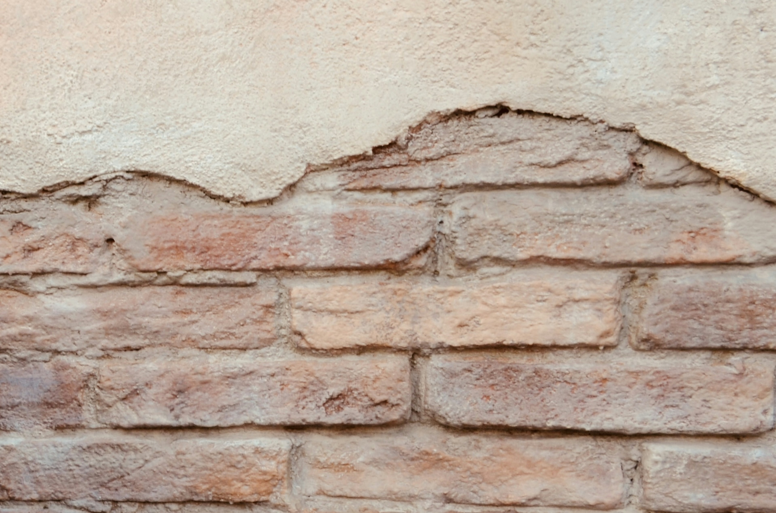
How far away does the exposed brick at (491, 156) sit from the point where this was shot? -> Roughly 61.1 centimetres.
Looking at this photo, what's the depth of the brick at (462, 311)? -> Around 61.5 centimetres.
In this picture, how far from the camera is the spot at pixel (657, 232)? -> About 60.0 centimetres from the camera.
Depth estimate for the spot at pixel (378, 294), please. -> Estimated at 62.1 centimetres.
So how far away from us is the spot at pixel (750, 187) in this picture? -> Roughly 59.1 centimetres from the viewpoint.
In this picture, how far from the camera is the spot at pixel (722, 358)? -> 60.4 centimetres, roughly.
